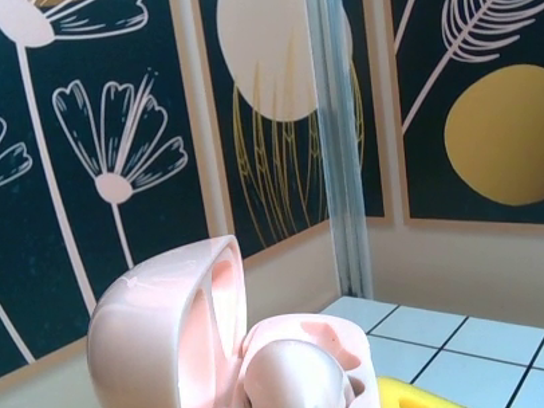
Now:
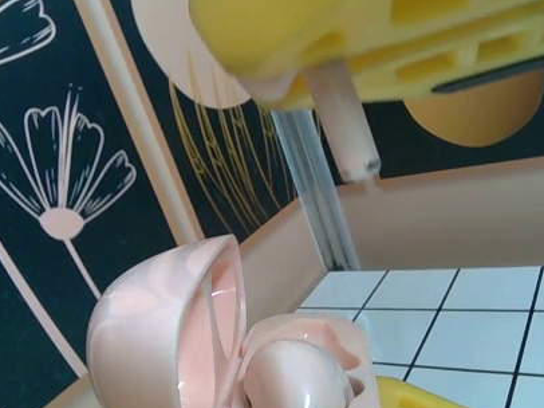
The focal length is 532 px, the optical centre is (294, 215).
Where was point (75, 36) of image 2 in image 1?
[162, 28]
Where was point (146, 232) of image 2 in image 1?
[184, 215]
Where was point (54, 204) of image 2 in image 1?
[110, 169]
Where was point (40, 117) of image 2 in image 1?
[117, 91]
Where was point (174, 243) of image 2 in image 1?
[207, 233]
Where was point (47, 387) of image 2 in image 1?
[67, 331]
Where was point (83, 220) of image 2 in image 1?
[132, 190]
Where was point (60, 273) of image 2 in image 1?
[102, 232]
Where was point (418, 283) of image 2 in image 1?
[426, 322]
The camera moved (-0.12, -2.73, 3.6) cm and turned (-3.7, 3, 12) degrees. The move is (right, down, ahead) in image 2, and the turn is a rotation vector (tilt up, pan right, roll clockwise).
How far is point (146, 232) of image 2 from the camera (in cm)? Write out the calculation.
In image 1: (184, 215)
Lens distortion: small
Without the rotation = (184, 215) rotated by (3.7, -3, -12) degrees = (154, 207)
Parallax in y = 207 - 232 = -25 px
Pixels from centre = 207 - 215 = -8 px
Depth = (focal length * move down - pixels from centre * move ahead) / parallax = (532 * (-2.73) - (-8) * 3.6) / (-25) = (-1452.36 - (-28.8)) / (-25) = -1423.56 / (-25) = 56.9 cm
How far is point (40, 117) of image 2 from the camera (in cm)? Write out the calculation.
In image 1: (117, 91)
Lens distortion: small
Without the rotation = (117, 91) rotated by (3.7, -3, -12) degrees = (56, 96)
Parallax in y = 96 - 117 = -21 px
Pixels from centre = 96 - 215 = -119 px
Depth = (focal length * move down - pixels from centre * move ahead) / parallax = (532 * (-2.73) - (-119) * 3.6) / (-21) = (-1452.36 - (-428.4)) / (-21) = -1023.96 / (-21) = 48.8 cm
